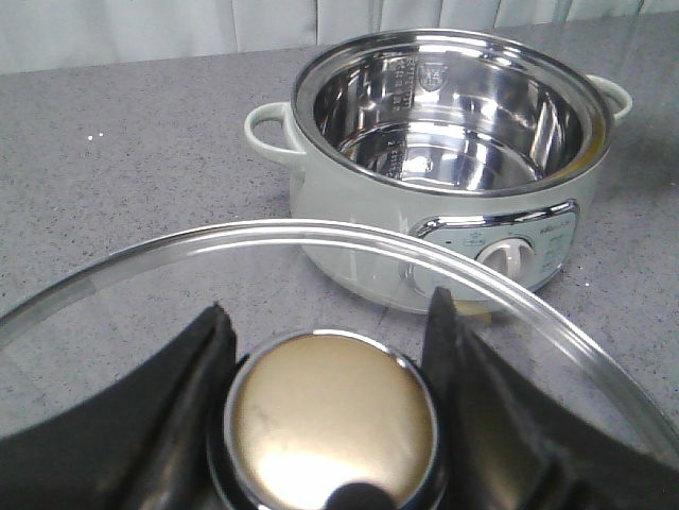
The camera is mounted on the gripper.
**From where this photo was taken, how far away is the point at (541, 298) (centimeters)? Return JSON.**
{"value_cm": 42.4}

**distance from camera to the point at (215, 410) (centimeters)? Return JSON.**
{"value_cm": 9.7}

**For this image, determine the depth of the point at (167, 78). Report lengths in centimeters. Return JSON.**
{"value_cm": 68.7}

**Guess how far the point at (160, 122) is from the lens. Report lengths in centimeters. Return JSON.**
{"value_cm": 60.8}

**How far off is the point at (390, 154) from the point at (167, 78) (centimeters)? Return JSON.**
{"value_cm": 35.6}

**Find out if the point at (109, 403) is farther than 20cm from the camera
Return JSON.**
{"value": false}

